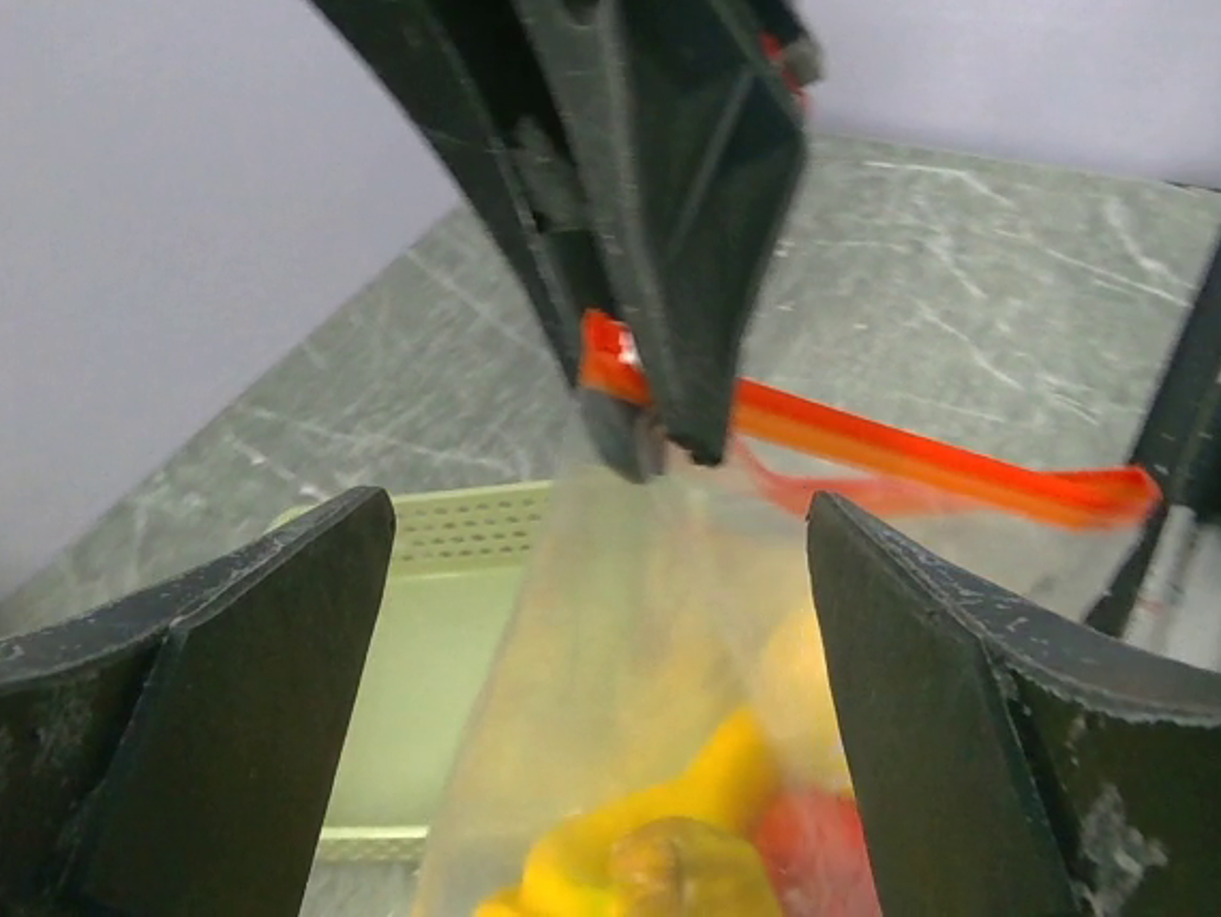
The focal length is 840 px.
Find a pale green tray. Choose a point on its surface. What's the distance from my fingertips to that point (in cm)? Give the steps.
Where the fingertips would meet: pixel (636, 515), depth ≈ 14.9 cm
Pale green tray: pixel (463, 543), depth ≈ 57.6 cm
Ahead = object depth - fingertip depth = 57.6 - 14.9 = 42.7 cm
Right of the fingertips ≈ -11.5 cm
Down from the fingertips ≈ 7.3 cm
Distance = √(ahead² + right² + down²) = √(42.7² + (-11.5)² + 7.3²) = 44.8 cm
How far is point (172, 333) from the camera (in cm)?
73.0
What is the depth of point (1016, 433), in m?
0.577
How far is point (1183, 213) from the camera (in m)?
0.688
